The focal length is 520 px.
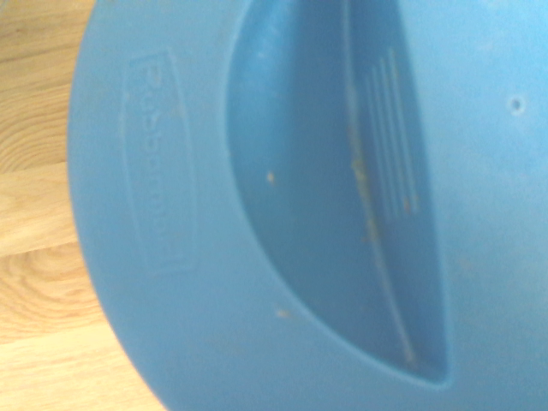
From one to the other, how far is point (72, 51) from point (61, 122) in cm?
4.8

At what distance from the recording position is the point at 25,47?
33.9 centimetres

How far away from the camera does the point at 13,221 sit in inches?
12.55

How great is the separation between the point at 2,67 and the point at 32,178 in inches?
3.02

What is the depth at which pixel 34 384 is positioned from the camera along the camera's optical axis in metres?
0.303

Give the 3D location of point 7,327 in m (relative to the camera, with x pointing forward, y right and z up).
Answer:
(0.307, -0.157, -0.074)

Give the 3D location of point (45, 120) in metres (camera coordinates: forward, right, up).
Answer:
(0.331, -0.145, 0.051)

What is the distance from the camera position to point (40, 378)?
303 mm

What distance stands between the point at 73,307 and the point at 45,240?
0.045 metres

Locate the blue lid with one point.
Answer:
(282, 205)

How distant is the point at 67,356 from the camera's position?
1.005ft

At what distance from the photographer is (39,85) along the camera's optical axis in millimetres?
335

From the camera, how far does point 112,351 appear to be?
0.308 m

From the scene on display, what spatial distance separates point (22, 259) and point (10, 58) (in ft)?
0.425

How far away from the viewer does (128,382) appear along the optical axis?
305 mm
